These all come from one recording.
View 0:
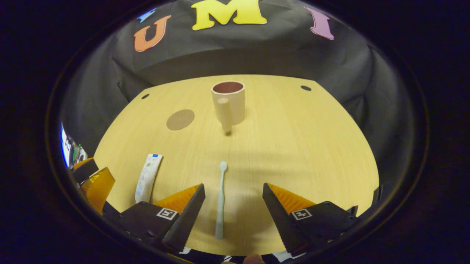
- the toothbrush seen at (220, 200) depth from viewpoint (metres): 0.179
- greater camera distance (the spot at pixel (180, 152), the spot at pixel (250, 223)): spot at pixel (180, 152)
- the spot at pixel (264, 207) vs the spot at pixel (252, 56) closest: spot at pixel (264, 207)
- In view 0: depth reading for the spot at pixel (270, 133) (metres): 0.280
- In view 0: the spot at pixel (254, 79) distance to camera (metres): 0.497
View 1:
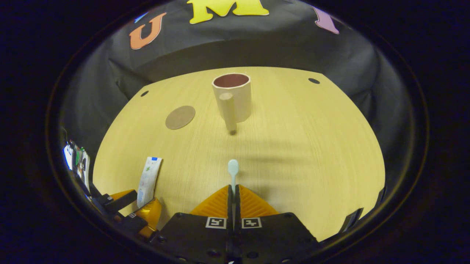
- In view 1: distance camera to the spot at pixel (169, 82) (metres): 0.490
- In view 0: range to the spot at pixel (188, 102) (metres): 0.393
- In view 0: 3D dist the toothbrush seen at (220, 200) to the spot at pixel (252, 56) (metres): 0.628
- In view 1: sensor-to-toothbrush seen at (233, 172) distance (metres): 0.138
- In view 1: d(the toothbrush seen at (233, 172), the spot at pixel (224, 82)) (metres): 0.216
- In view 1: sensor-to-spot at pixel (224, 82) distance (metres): 0.240
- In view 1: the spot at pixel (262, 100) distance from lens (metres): 0.311
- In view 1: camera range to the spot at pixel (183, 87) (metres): 0.418
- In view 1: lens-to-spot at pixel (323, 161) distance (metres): 0.187
